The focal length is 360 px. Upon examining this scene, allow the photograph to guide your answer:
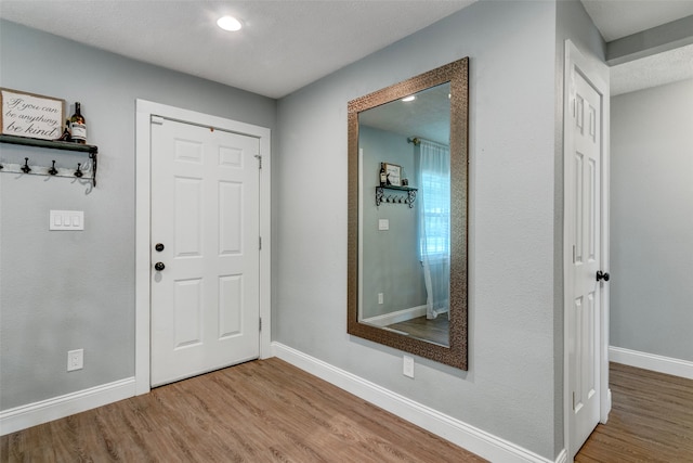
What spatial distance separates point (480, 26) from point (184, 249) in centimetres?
252

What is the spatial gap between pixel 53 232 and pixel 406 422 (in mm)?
2528

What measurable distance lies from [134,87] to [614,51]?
3.25 m

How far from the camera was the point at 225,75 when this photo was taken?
286 centimetres

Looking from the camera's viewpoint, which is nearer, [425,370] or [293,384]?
[425,370]

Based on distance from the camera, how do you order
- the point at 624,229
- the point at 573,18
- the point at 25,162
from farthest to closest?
1. the point at 624,229
2. the point at 25,162
3. the point at 573,18

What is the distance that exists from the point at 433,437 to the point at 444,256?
3.42ft

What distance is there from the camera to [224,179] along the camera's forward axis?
3055 mm

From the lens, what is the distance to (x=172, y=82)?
2.78 m

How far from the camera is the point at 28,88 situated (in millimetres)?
2203

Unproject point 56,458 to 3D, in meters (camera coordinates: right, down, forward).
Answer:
(-1.53, 1.20, 1.90)

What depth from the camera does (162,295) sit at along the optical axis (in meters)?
2.74

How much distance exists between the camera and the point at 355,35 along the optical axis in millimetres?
2273

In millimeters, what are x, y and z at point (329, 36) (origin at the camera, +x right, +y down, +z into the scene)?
(-107, -1240, 2285)

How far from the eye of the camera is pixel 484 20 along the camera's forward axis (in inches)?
75.1

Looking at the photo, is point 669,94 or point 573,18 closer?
point 573,18

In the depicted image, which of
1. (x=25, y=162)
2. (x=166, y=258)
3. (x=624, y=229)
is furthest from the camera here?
(x=624, y=229)

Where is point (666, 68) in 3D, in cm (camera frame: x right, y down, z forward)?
(246, -125, 276)

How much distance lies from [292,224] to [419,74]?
1.66 meters

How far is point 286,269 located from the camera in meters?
3.32

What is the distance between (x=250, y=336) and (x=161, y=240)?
1.16 m

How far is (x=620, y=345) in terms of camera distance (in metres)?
3.27

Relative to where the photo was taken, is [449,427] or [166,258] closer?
[449,427]
